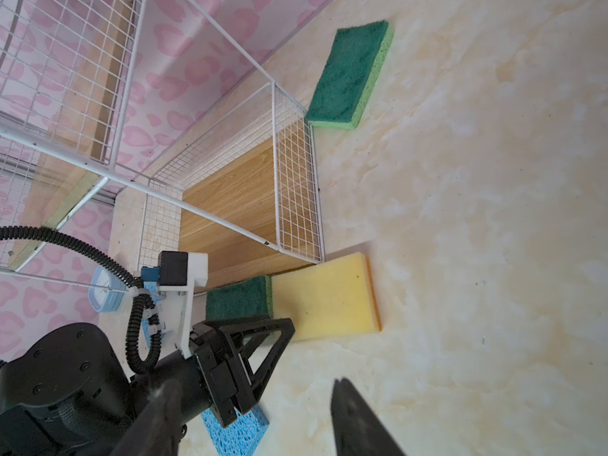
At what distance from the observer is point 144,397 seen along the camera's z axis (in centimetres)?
22.4

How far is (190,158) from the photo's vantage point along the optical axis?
593mm

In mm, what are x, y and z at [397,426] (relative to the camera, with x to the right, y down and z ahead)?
(77, 159, 278)

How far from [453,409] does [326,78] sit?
347 mm

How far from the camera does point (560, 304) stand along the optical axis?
0.799 feet

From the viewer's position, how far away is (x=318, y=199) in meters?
0.38

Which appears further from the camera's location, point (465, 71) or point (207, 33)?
point (207, 33)

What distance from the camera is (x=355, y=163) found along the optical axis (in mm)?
365

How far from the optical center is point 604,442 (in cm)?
21.8

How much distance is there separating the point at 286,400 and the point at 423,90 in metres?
0.35

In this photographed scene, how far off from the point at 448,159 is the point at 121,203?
0.79 metres

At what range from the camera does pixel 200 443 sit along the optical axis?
0.40 metres

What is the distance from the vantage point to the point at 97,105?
17.5cm

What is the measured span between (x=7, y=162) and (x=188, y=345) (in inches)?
31.06

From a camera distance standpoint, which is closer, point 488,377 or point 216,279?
point 488,377

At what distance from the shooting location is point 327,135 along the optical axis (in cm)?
39.9

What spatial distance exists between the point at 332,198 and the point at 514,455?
24.9cm

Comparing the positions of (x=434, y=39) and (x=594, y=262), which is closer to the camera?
(x=594, y=262)

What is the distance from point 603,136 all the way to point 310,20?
392mm

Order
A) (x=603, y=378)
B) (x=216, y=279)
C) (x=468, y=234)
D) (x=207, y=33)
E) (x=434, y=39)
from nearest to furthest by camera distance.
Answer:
(x=603, y=378) → (x=468, y=234) → (x=434, y=39) → (x=216, y=279) → (x=207, y=33)

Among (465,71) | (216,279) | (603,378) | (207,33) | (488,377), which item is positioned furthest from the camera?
(207,33)

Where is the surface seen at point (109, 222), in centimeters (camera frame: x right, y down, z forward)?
(-60.7, -1.4, 85.2)

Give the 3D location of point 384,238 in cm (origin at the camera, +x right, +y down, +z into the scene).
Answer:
(7.8, 1.0, 32.5)
